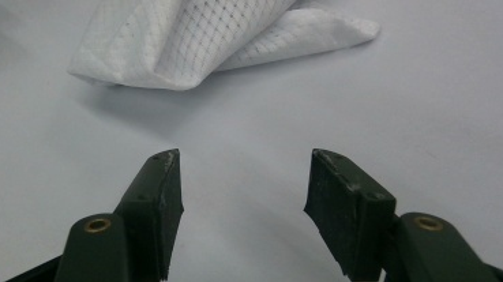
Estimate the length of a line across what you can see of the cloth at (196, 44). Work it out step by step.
Physical size ≈ 17.3 cm
Edges: (81, 44), (357, 44)
Size in pixels = 357 - 81 = 276 px
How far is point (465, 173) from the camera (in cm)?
14.1
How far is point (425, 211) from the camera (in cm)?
13.6
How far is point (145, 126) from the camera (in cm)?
18.6
